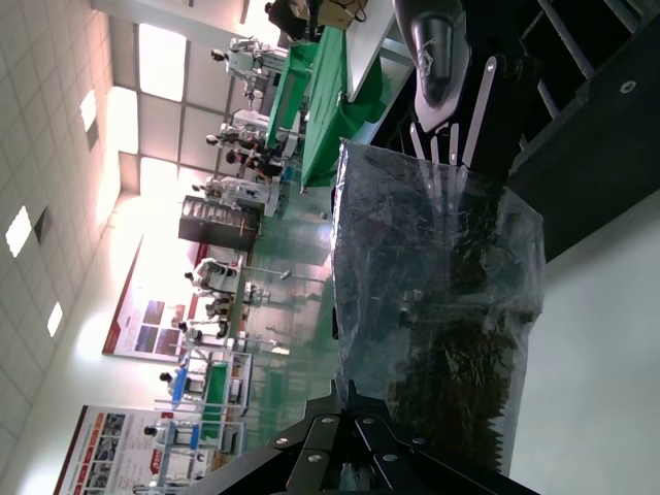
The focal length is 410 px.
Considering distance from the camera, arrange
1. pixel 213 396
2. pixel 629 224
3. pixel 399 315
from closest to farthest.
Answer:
pixel 399 315
pixel 629 224
pixel 213 396

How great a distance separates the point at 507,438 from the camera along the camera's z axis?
0.193 metres

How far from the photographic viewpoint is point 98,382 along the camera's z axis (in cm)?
701.0

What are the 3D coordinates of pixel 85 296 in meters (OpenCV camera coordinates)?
(-4.588, 0.965, 7.606)

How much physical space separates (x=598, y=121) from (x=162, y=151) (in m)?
8.952

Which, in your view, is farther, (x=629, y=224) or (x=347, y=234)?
(x=629, y=224)

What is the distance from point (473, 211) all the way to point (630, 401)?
0.262 meters

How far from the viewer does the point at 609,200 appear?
367 mm

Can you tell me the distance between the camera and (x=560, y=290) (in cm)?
43.8

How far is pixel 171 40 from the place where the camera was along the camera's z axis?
22.428ft

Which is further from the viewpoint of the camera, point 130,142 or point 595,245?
point 130,142

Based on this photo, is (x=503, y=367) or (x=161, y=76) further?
(x=161, y=76)

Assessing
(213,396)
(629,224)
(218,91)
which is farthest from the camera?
(218,91)

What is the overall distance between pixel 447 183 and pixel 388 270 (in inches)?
2.67

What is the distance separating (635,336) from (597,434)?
9.3 cm

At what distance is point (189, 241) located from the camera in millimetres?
8654

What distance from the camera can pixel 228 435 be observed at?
584.6 cm

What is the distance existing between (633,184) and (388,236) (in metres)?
0.289

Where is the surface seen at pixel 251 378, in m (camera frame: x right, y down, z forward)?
(-1.085, 1.903, 5.762)

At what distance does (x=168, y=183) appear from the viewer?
8.691 m

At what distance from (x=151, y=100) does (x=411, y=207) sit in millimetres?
8521

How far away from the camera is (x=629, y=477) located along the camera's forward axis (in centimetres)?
32.0

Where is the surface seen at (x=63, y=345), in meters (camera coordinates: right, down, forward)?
(-4.655, 1.772, 7.068)
